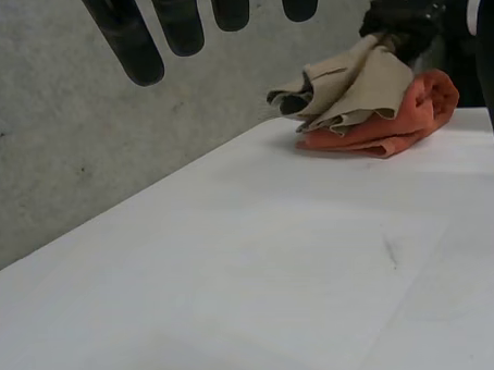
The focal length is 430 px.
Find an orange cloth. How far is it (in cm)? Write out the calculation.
Pixel: (397, 123)
Edge pixels: (335, 151), (456, 90)
Size in the image = √((456 − 335)² + (151 − 90)²) = 136 px
Physical size ≈ 19.8 cm
Depth = focal length × physical size ÷ size in the image = 430 × 19.8 ÷ 136 = 62.6 cm
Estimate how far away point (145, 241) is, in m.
0.553
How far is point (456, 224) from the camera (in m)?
0.419
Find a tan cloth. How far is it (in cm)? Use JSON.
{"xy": [359, 84], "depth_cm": 59.3}
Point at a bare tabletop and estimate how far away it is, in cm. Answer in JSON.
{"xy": [234, 292], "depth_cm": 40.4}
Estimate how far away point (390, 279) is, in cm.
36.9
